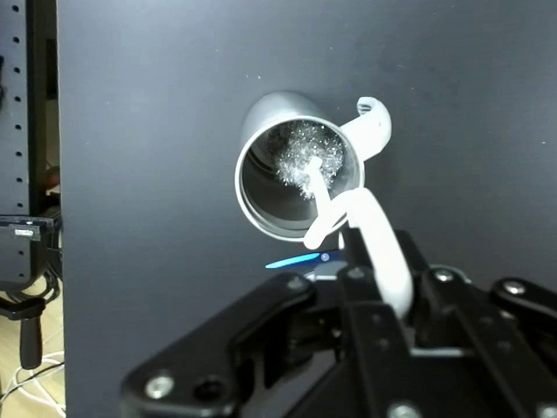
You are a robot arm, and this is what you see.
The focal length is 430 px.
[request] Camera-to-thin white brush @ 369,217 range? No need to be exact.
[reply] Approximately 6 inches
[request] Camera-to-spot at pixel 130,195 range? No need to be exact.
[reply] Approximately 20 inches
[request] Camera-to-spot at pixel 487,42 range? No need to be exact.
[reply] Approximately 19 inches
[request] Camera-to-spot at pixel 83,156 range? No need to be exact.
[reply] Approximately 20 inches
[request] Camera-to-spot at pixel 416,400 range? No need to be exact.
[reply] Approximately 3 inches
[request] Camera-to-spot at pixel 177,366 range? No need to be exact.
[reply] Approximately 4 inches
